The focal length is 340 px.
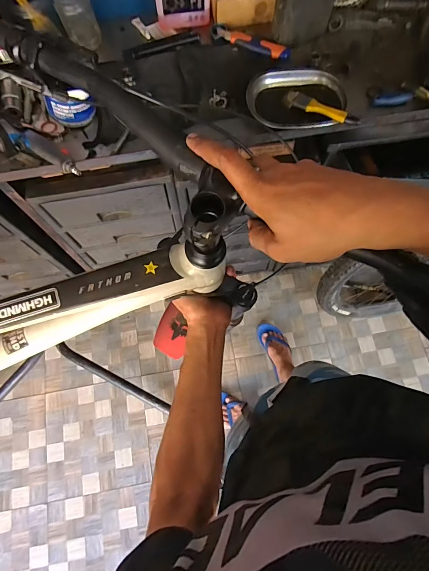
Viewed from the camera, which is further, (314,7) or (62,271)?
(62,271)

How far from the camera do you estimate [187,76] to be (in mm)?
764

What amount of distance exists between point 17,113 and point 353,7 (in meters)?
0.789

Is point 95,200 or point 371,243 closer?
point 371,243

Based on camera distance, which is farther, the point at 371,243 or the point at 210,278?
the point at 210,278

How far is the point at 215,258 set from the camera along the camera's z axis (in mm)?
394

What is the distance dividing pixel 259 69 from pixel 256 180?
63.9 centimetres

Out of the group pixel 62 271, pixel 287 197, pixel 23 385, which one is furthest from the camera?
pixel 23 385

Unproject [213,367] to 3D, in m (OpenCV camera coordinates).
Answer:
(-0.001, 0.113, 0.467)

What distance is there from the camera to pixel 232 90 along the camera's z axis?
74.3 cm

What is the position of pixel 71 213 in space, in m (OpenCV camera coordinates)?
(-0.377, -0.192, 0.890)

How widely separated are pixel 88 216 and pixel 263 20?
649mm

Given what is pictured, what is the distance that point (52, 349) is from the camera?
4.496ft

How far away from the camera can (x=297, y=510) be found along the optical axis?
224 mm

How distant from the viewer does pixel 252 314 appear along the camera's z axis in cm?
144.9

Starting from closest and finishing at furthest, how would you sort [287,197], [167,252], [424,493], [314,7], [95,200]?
[424,493]
[287,197]
[167,252]
[314,7]
[95,200]

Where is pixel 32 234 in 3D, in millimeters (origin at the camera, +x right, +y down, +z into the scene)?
(-523, -145, 963)

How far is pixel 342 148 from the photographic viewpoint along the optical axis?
83.6cm

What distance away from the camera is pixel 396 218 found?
0.751 feet

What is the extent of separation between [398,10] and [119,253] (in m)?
0.980

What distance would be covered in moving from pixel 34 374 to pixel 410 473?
56.74 inches

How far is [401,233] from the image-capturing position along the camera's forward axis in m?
0.231

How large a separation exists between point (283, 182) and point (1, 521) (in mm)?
1570
